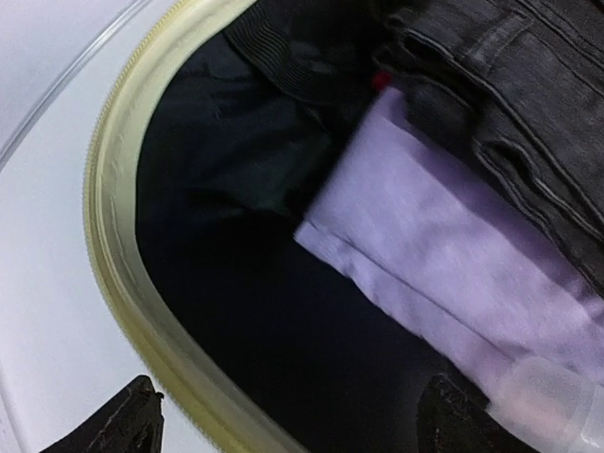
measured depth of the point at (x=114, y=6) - 29 cm
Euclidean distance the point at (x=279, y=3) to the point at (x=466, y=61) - 9 cm
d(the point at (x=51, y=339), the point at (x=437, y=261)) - 27 cm
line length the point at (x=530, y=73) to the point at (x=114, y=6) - 38 cm
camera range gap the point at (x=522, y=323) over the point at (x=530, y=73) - 3 cm
